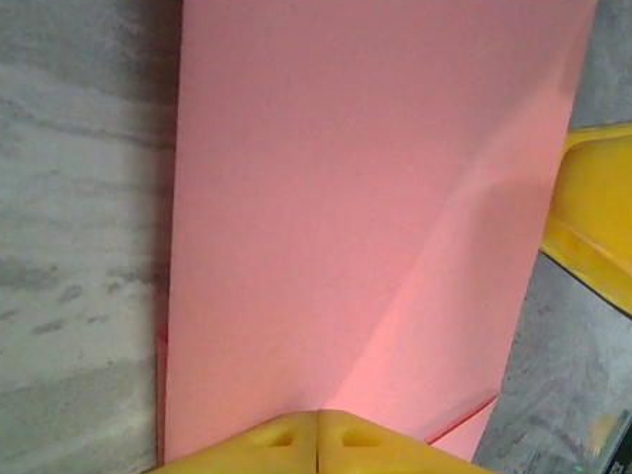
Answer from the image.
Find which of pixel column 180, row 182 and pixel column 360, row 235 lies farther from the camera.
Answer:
I'd go with pixel column 360, row 235.
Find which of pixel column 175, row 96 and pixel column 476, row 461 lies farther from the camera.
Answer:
I'd go with pixel column 476, row 461.
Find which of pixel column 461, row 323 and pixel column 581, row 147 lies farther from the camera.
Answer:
I'd go with pixel column 461, row 323.
